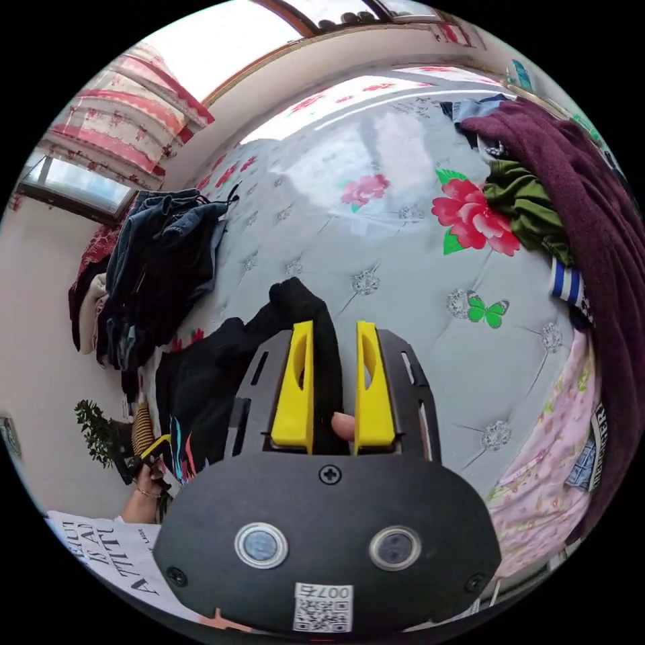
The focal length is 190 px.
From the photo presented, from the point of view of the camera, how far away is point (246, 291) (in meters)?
0.32

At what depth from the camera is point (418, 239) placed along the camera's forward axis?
196 mm

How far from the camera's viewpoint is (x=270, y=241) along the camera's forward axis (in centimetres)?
32.1

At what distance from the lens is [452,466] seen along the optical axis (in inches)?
5.24

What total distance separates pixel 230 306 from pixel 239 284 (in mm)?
46

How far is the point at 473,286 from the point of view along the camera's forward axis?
159 mm

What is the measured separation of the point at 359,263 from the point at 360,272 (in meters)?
0.01

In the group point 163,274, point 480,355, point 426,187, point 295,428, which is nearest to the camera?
point 295,428

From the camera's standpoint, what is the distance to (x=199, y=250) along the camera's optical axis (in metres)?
0.34

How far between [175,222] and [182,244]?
5.3 cm

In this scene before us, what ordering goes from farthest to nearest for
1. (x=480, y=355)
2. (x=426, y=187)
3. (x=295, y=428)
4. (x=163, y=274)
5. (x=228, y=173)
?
(x=228, y=173), (x=163, y=274), (x=426, y=187), (x=480, y=355), (x=295, y=428)

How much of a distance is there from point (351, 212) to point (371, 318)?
6.51 inches

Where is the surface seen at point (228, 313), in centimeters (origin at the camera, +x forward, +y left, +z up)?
(34.1, 18.6, 2.8)

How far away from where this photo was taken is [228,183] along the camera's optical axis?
0.55 meters

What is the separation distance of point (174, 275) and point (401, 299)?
438mm

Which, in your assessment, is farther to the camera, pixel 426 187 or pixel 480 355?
pixel 426 187

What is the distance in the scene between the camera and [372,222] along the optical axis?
8.99 inches

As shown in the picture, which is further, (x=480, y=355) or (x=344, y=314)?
(x=344, y=314)

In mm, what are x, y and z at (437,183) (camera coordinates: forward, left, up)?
(190, -164, 206)

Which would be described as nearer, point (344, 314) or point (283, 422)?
point (283, 422)

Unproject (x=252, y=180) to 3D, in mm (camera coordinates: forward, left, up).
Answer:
(440, 213, 445)

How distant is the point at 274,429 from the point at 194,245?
1.460 ft

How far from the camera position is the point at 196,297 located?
1.358 ft
